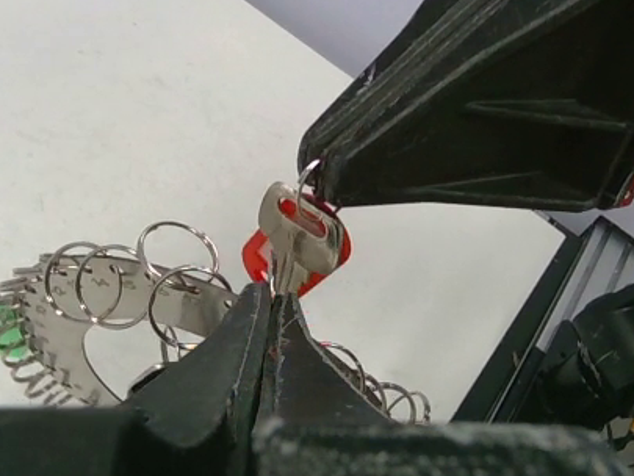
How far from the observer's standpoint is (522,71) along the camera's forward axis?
0.138 metres

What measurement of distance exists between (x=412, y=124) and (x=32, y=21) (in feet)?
2.146

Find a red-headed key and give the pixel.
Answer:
(302, 241)

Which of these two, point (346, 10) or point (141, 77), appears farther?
point (346, 10)

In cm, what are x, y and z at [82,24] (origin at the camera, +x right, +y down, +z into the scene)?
(-26.8, -24.4, 68.6)

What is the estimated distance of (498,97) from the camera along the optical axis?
0.141 metres

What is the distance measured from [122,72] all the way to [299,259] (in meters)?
0.572

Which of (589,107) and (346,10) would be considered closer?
(589,107)

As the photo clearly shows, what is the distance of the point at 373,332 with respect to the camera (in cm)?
55.3

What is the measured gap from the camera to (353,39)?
2.761ft

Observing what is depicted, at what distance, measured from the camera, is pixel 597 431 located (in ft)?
1.820

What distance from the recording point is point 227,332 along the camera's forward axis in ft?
0.367

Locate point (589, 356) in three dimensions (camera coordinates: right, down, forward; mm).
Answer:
(214, 93, 492)

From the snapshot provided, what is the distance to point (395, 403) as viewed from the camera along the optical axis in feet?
1.624

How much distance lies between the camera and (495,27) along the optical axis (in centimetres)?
13.2

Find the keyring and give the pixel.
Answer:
(115, 295)

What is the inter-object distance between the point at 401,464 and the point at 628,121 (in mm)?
140

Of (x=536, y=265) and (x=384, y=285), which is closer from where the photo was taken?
(x=384, y=285)

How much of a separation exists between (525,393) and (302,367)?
51.9 cm
